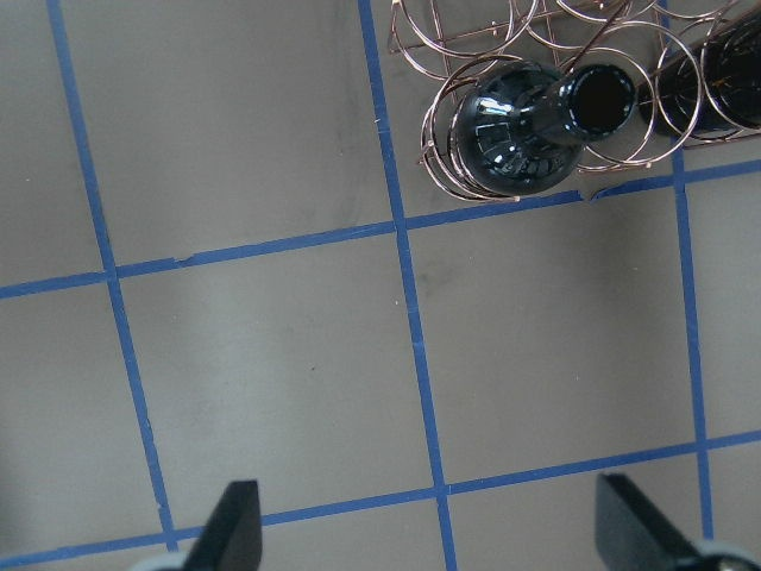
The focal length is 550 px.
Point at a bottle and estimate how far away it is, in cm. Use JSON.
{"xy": [524, 124], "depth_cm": 26.6}
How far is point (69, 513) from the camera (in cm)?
48.6
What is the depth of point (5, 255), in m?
0.45
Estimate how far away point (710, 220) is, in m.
0.46
